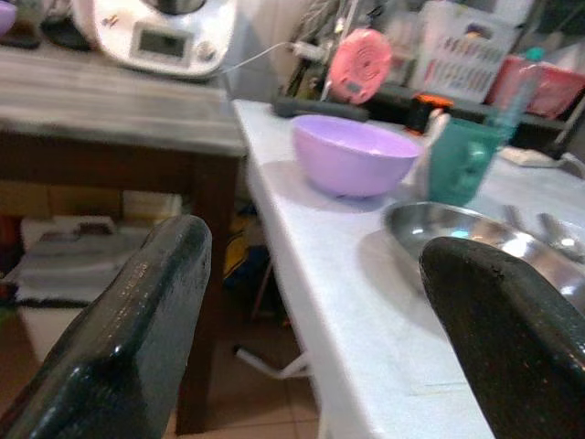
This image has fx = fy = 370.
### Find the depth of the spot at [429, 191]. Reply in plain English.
I'd estimate 0.430 meters.

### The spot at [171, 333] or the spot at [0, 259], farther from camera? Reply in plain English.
Probably the spot at [0, 259].

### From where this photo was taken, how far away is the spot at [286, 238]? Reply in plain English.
It's roughly 0.316 meters from the lens.

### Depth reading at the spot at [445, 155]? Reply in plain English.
The camera is 0.403 meters from the spot at [445, 155].

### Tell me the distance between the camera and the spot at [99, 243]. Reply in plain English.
It's about 0.943 meters away.

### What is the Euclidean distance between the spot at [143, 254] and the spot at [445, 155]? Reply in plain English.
Roughly 0.389 meters in a straight line.

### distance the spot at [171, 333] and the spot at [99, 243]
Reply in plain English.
About 0.994 meters.

